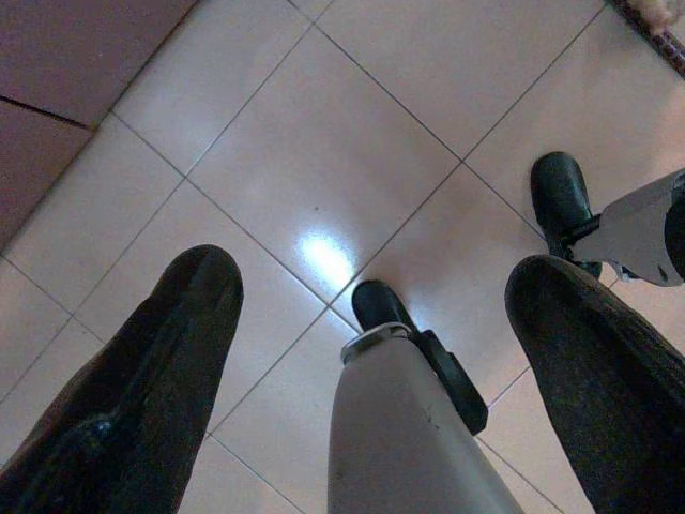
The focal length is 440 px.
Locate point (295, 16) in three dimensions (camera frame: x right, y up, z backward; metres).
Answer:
(-0.067, 0.334, -0.608)

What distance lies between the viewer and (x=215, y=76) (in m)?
0.63

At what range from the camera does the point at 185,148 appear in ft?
2.12

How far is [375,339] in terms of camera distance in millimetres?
458

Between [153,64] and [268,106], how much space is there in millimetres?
176

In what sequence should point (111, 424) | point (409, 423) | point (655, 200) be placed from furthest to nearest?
point (655, 200) > point (409, 423) > point (111, 424)

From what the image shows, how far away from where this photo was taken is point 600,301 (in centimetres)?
7.7

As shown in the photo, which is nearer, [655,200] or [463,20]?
[655,200]

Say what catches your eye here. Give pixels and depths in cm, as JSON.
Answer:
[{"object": "tiled floor", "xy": [320, 139], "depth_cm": 63.1}]

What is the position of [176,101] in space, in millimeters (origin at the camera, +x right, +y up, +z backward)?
(-246, 224, -635)

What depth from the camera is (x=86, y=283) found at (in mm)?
680

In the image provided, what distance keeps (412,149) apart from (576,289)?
56.5cm

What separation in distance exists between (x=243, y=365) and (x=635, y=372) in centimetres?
67.1

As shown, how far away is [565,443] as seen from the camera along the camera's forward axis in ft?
0.27

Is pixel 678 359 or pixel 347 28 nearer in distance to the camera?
pixel 678 359

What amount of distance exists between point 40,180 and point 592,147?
0.78 m

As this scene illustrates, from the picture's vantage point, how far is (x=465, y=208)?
0.63 metres

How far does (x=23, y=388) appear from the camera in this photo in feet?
2.34
